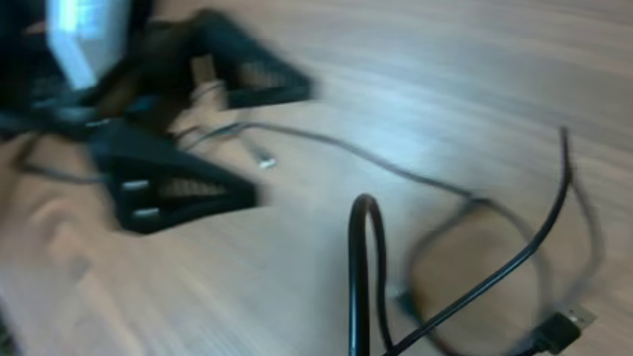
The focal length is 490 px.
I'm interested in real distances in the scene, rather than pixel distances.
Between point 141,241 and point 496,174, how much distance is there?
1.510 feet

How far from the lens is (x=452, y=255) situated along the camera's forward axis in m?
0.381

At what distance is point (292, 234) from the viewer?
0.490 m

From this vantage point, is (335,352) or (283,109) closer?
(335,352)

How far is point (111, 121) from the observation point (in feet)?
0.797

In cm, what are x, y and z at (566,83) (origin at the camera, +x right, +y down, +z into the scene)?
(19.5, -7.4, 36.7)

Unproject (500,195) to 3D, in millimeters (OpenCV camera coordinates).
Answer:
(145, 13, 372)

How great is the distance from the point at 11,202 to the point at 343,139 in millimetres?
729

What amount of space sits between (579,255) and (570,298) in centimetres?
3.1

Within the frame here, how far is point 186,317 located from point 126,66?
0.350m

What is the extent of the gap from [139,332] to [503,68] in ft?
1.638

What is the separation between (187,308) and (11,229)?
0.517 metres

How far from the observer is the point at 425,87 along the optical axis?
445mm

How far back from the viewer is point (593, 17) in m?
0.370

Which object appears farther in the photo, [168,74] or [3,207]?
[3,207]

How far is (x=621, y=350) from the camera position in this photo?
0.291m

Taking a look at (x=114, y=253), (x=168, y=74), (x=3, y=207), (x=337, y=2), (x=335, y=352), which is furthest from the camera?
(x=3, y=207)

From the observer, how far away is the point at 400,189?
429mm

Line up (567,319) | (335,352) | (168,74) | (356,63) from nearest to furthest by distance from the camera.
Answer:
(168,74)
(567,319)
(335,352)
(356,63)

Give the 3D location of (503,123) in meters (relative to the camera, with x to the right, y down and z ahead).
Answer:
(0.153, -0.045, 0.388)

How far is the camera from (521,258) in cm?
34.7

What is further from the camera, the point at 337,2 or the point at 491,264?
the point at 337,2

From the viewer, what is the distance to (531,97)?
38.0cm
